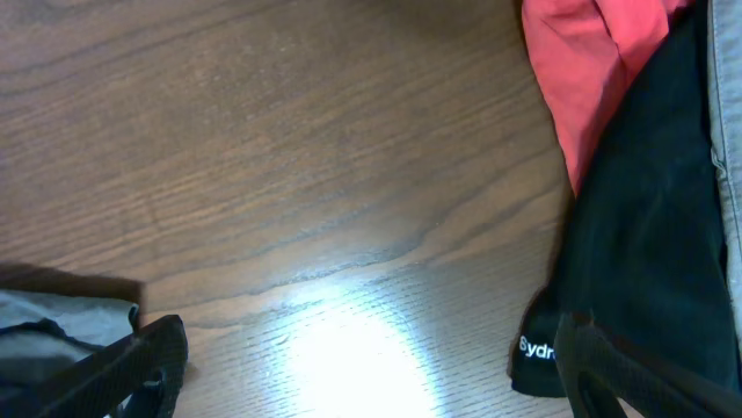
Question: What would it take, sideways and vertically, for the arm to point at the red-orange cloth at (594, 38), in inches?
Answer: right by 5.3; up by 2.8

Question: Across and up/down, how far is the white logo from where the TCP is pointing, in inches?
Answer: right by 4.6; down by 4.7

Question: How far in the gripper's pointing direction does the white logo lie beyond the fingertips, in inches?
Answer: 4.6

